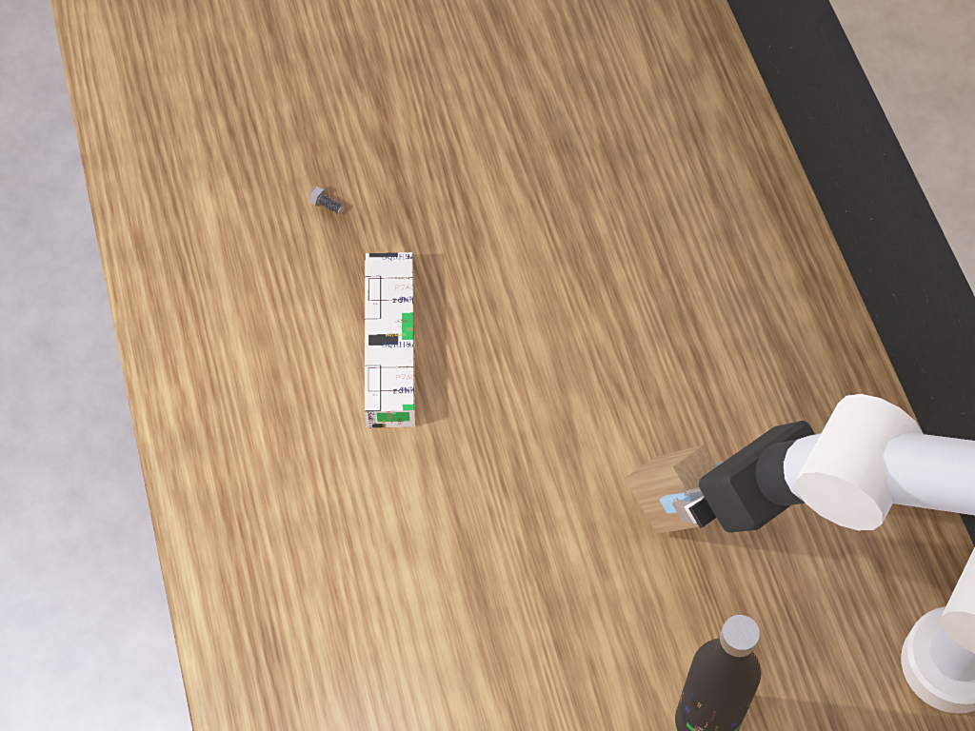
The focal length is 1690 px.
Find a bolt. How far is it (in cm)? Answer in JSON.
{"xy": [325, 201], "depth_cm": 184.2}
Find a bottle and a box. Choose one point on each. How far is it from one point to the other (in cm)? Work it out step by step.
Bottle: pixel (721, 680), depth: about 141.8 cm
Box: pixel (389, 341), depth: about 172.8 cm
Difference in the image plane: about 41.4 cm
Depth difference = 172.8 - 141.8 = 31.0 cm
Total distance = sqrt(difference in the image plane^2 + depth difference^2) = sqrt(41.4^2 + 31.0^2) = 51.7 cm
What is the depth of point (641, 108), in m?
1.93
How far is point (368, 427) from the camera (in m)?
1.72
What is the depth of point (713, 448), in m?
1.71
